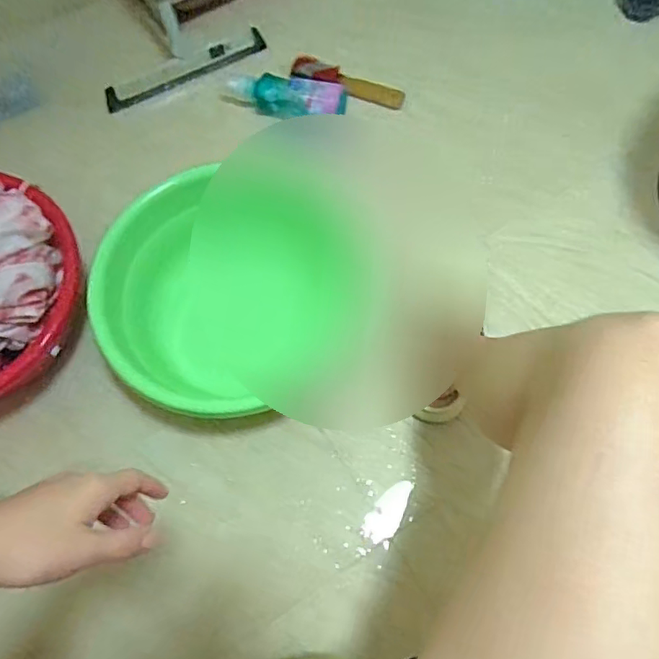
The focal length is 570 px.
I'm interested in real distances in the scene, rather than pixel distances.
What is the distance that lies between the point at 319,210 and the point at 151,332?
0.381 metres

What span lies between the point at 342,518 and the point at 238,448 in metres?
0.178

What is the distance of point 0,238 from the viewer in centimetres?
69.2

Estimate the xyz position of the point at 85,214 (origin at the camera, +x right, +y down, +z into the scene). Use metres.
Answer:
(-0.401, -0.189, 0.934)

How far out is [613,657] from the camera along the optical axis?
32.0 centimetres

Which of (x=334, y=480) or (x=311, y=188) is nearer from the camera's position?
(x=334, y=480)

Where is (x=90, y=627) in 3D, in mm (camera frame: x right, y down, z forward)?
(-306, 382, 729)

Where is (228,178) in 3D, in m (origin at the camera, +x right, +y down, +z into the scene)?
(-0.161, -0.242, 0.909)

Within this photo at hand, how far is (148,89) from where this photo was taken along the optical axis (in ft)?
3.262

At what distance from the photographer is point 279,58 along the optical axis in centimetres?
104.9

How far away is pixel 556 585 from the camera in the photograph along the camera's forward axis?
1.140ft

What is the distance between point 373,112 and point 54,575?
88.7 centimetres

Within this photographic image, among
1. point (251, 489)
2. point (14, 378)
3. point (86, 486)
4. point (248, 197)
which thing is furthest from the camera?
point (248, 197)

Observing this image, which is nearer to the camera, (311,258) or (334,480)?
(334,480)

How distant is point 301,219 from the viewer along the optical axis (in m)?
1.016

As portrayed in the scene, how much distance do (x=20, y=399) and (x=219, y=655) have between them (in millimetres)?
452

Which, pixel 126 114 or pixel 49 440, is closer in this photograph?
pixel 49 440

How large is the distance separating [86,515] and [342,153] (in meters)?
0.807

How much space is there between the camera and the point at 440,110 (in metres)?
1.069

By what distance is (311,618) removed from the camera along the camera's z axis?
75.8 centimetres

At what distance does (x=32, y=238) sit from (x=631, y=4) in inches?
42.43

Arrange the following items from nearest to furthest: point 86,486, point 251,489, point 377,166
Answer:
point 86,486 < point 251,489 < point 377,166

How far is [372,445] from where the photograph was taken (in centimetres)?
81.4
